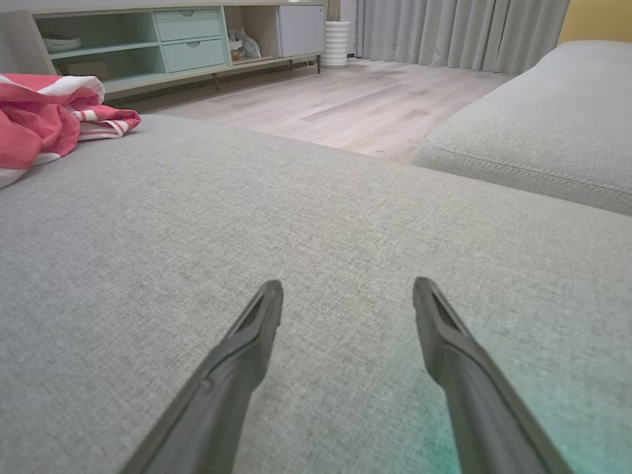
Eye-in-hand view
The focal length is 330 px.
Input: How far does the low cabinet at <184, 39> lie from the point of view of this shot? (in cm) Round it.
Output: 192 centimeters
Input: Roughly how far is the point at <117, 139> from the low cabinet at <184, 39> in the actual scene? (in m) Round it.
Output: 1.94 meters
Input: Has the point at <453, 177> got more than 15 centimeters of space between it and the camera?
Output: yes
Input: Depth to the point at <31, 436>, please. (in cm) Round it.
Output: 9 centimeters
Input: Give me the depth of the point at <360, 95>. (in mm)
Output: 2186 millimeters
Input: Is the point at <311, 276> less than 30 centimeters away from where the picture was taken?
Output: yes
